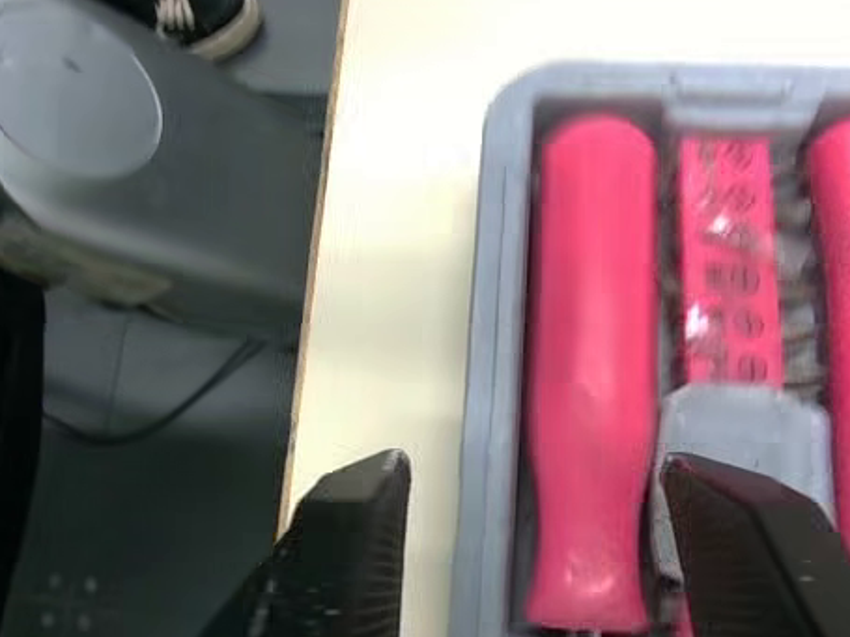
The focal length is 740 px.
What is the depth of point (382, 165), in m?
0.150
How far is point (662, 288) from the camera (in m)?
0.133
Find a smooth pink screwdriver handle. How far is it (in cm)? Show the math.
Location: (591, 311)
Endpoints: (592, 116), (592, 630)
Apparent size = 630 - 116 = 514 px
Real size ≈ 8.7 cm
Distance from the camera = focal length * real size / apparent size = 740 * 8.7 / 514 = 12.5 cm
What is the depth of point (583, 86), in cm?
13.0
